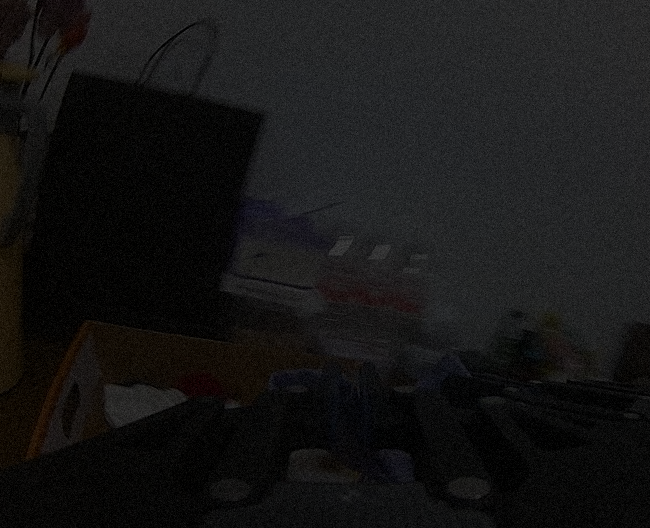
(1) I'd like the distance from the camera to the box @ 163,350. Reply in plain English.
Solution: Maybe 16 inches.
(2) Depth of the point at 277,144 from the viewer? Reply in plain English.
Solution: 22 inches, roughly.
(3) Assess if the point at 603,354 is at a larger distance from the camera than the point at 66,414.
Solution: Yes
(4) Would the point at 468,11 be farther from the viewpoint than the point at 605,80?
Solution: No
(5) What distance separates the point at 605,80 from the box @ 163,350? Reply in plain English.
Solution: approx 37 inches
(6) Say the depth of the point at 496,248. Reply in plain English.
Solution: About 27 inches.
